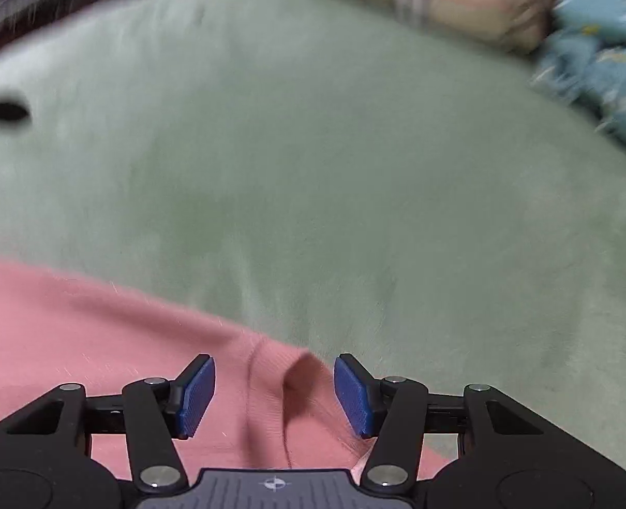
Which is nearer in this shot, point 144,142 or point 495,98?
point 144,142

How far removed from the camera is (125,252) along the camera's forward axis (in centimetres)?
24.7

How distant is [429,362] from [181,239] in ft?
0.61

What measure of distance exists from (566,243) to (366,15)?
0.50 meters

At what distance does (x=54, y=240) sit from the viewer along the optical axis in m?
0.24

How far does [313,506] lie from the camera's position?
50mm

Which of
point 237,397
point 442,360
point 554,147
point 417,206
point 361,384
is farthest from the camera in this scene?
point 554,147

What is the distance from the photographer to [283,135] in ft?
1.11

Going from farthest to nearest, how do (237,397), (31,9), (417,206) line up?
(31,9) → (417,206) → (237,397)

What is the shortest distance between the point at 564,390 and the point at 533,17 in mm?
684

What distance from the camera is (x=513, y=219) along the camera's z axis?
319 mm

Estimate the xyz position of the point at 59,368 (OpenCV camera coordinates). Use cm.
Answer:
(-13.8, 6.2, 17.0)

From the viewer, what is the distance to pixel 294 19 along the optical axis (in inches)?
20.55

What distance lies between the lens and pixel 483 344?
0.795 ft

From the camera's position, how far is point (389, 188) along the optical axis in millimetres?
315

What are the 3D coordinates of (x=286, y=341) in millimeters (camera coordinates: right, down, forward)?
(-16, 52, 226)

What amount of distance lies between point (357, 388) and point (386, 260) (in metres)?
0.17

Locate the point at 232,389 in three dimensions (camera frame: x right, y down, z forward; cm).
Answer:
(-4.0, 6.8, 18.3)

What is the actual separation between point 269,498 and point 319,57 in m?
0.49

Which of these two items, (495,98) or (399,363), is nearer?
(399,363)

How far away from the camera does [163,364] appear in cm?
17.7

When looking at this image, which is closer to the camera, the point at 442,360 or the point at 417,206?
the point at 442,360

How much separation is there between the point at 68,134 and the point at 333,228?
0.28m
